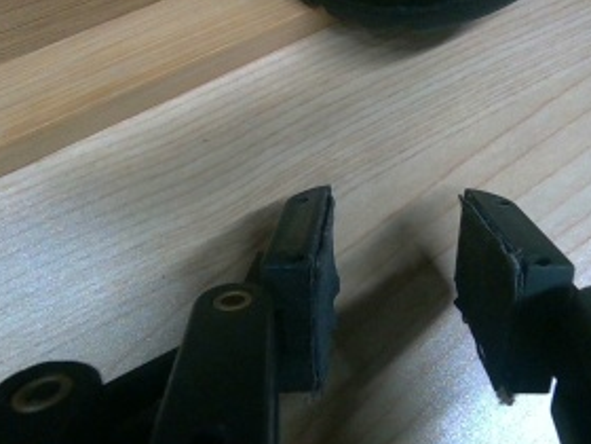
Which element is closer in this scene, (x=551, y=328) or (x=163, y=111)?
(x=551, y=328)

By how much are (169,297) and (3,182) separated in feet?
0.159

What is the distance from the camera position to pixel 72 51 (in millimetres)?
115

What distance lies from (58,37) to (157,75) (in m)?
0.030

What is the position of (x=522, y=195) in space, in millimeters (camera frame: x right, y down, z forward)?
(61, -7, 116)

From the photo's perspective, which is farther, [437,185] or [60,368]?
[437,185]

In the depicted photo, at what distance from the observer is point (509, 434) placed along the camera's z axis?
3.87 inches

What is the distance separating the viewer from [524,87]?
12.5 cm

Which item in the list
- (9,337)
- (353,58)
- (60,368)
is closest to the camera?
(60,368)

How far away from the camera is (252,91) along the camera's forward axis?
0.407ft

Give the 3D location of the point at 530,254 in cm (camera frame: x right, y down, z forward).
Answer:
(3.7, 0.5, 6.8)

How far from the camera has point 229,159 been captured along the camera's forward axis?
118 mm

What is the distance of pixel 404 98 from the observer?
0.407ft

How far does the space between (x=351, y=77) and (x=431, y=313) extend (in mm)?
67

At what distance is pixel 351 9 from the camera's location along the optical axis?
0.106m

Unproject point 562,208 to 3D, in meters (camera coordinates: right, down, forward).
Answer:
(0.072, -0.004, 0.114)

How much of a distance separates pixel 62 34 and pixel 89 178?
3.8 centimetres

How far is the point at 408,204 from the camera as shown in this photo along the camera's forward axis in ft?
0.377

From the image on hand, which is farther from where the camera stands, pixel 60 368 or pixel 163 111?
pixel 163 111

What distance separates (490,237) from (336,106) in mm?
63

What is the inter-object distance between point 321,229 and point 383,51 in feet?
0.233

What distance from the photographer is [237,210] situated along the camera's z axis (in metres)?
0.114

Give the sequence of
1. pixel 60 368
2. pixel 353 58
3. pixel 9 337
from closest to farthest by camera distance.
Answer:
1. pixel 60 368
2. pixel 9 337
3. pixel 353 58
